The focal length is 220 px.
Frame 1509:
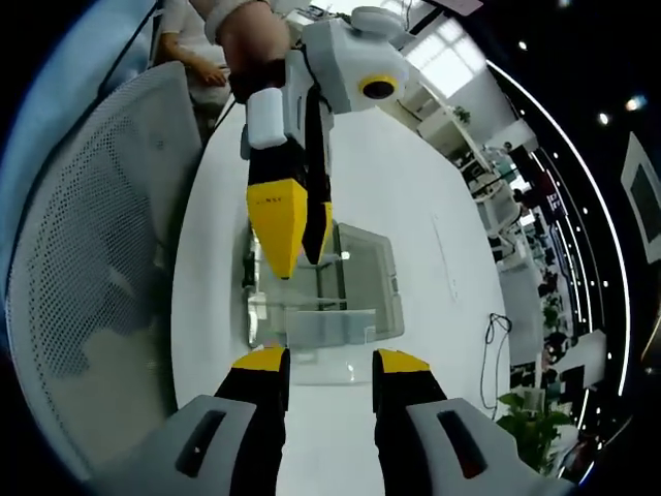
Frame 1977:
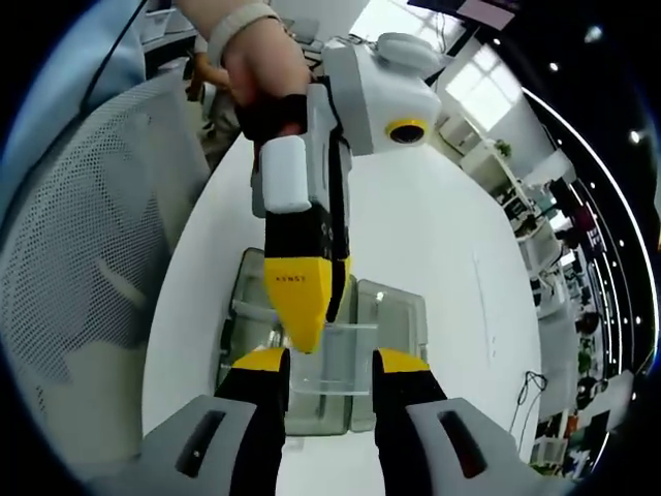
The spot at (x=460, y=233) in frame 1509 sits 66.6 centimetres from the camera.
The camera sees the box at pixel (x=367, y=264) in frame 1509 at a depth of 31.9 centimetres.
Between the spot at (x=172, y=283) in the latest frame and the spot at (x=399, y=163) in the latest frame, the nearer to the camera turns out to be the spot at (x=172, y=283) in the latest frame.
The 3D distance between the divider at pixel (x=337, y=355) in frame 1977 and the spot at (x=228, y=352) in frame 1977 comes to 11.1 centimetres.
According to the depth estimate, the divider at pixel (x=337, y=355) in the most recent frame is 20.7 centimetres from the camera.
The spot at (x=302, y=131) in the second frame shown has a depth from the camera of 8.7 centimetres.
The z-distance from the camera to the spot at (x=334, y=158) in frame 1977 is 13.8 centimetres.
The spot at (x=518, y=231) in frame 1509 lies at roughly 186.5 centimetres from the camera.
